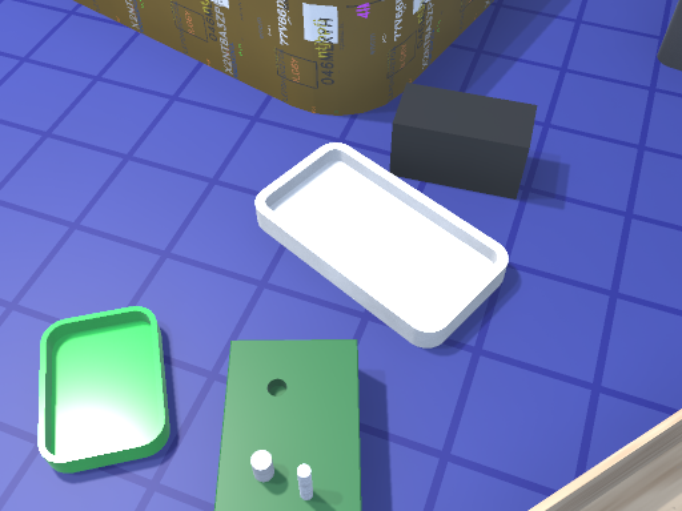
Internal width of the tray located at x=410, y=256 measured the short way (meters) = 0.052
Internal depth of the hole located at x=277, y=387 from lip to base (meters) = 0.005
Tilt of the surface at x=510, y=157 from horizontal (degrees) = 90
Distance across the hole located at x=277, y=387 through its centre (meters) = 0.007
